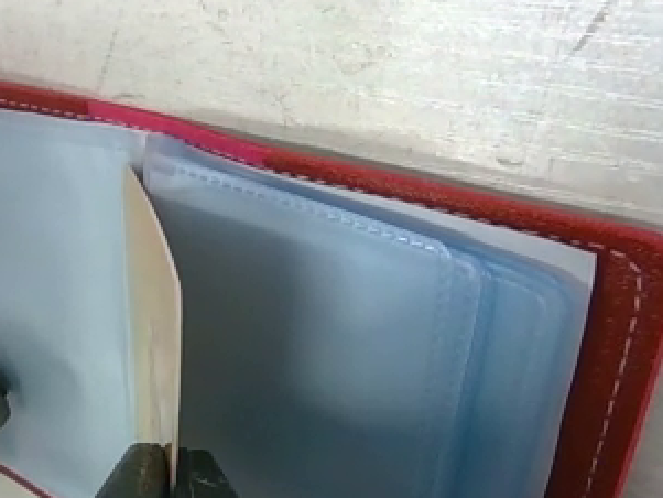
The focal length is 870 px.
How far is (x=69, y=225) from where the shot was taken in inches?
6.53

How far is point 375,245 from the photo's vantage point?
12.5cm

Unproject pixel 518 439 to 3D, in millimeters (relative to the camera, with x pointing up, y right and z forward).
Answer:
(-26, 25, 120)

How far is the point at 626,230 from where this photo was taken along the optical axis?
111mm

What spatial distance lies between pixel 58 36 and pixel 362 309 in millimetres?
76

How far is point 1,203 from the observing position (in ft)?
0.572

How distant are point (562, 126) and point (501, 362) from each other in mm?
30

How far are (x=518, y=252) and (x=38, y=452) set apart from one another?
13.7 centimetres

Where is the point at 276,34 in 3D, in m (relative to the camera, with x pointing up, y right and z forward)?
(0.031, -0.008, 0.131)

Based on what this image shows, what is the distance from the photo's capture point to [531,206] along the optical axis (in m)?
0.117

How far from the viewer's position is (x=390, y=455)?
134 millimetres

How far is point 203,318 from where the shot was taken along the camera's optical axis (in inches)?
5.93

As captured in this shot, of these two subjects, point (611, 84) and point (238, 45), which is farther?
point (238, 45)

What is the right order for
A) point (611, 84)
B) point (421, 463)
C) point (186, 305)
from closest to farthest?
point (611, 84)
point (421, 463)
point (186, 305)

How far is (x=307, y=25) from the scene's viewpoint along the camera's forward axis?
0.419 feet

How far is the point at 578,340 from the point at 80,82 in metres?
0.097

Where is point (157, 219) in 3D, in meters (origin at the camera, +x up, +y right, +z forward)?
(0.005, -0.030, 0.149)

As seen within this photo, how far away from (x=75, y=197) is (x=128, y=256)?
0.016 metres

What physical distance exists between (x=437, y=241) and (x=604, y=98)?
0.085 feet

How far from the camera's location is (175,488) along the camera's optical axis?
0.130m

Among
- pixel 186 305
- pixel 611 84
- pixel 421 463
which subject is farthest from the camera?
pixel 186 305

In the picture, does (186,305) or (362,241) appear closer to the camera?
(362,241)
